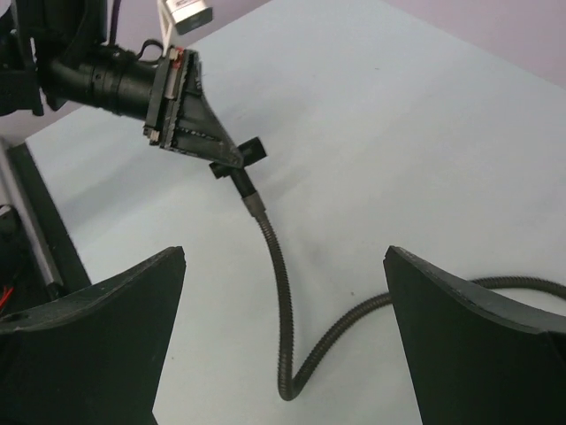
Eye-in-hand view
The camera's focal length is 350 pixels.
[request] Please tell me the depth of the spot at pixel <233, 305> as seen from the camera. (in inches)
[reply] 16.2 inches.
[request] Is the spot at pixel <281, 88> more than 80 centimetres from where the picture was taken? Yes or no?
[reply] No.
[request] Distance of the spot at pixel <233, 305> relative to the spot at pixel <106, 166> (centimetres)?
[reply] 33.0 centimetres.
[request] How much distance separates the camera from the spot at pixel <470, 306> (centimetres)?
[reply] 8.2 centimetres.
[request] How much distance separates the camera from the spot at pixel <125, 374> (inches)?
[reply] 3.8 inches.
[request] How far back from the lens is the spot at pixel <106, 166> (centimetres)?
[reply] 56.0 centimetres.
